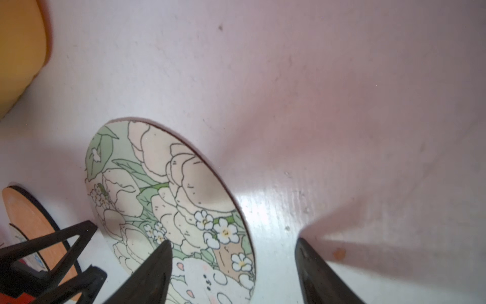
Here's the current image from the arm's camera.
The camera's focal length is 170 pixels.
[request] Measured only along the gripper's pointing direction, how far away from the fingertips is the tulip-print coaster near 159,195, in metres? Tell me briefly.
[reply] Looks like 0.039 m.
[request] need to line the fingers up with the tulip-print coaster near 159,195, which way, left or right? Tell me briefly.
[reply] It's left for the tulip-print coaster near 159,195.
